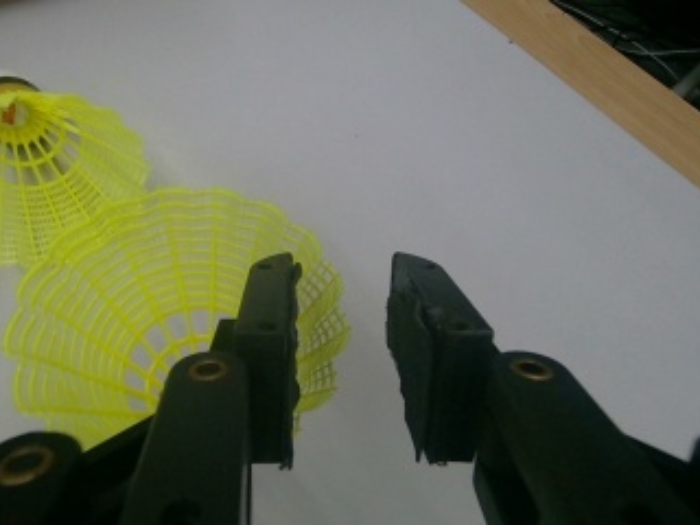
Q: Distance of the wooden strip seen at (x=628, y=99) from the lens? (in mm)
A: Maybe 319 mm.
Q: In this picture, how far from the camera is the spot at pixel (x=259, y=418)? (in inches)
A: Depth: 3.0 in.
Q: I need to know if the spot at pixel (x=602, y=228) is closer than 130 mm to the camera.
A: No.
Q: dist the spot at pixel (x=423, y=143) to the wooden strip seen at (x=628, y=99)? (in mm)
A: Around 169 mm.
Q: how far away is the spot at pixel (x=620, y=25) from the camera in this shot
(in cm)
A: The depth is 156.4 cm.
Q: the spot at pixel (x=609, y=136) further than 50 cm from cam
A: No.
